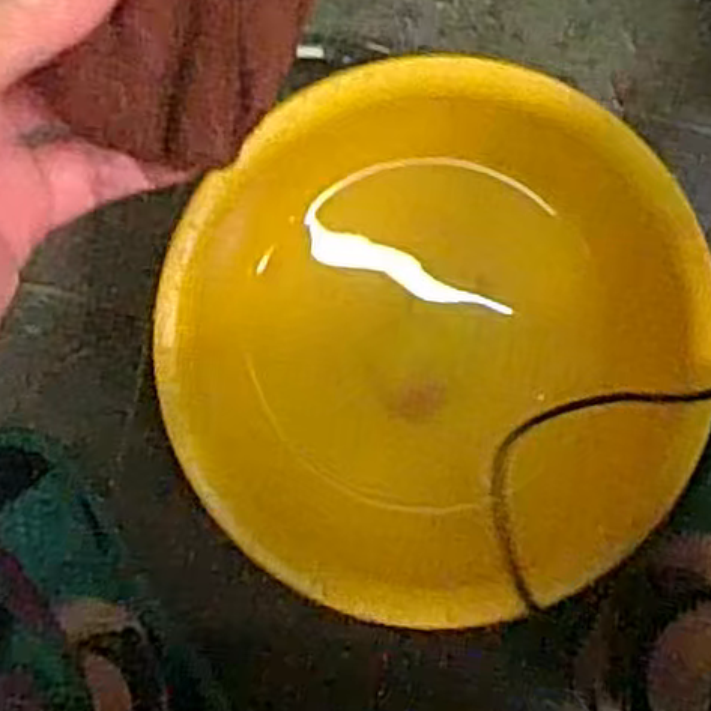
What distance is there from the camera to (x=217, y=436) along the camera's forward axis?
622mm

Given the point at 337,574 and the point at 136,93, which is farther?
the point at 337,574

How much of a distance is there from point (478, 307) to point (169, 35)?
48.4cm

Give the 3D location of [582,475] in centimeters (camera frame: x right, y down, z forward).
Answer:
(13.0, 6.8, 60.1)

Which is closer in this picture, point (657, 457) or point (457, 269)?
point (657, 457)

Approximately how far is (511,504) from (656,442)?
89 mm

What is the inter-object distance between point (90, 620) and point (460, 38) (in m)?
0.430

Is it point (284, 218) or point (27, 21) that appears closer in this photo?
point (27, 21)

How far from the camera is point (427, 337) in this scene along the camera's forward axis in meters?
0.692

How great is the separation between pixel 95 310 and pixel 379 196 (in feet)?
0.782

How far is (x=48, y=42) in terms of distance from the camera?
0.198 metres

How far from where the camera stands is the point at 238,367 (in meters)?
0.653

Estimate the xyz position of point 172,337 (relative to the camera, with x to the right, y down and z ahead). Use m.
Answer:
(-0.099, -0.010, 0.592)

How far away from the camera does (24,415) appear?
28.22 inches

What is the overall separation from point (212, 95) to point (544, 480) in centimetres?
41.6

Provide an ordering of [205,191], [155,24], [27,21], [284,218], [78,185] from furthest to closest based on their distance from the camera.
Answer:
1. [284,218]
2. [205,191]
3. [78,185]
4. [155,24]
5. [27,21]

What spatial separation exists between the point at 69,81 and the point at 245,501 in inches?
16.05

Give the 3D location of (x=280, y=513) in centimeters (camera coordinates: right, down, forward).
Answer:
(-4.1, 8.8, 61.3)

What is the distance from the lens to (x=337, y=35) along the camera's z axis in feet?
2.225

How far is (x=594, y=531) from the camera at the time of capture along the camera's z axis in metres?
0.599

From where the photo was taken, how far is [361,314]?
0.681 m

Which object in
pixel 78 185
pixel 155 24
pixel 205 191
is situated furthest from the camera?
pixel 205 191

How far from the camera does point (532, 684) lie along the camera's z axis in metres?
0.668
